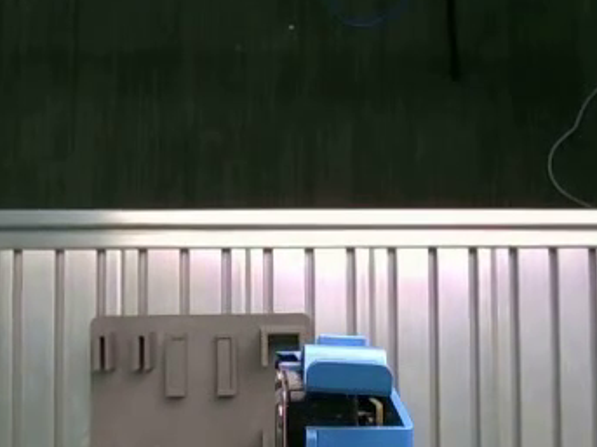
The spot at pixel column 528, row 54 sits 160 cm from the camera.
Out of the spot at pixel column 496, row 180 and the spot at pixel column 115, row 301, the one further from the camera is the spot at pixel column 496, row 180.
Of the spot at pixel column 333, row 432 and the spot at pixel column 415, row 220, the more remote from the camera is the spot at pixel column 415, row 220.
The range from the camera to the spot at pixel column 173, row 319 is 64 cm.
The camera sees the spot at pixel column 416, row 348 at a depth of 66 cm.
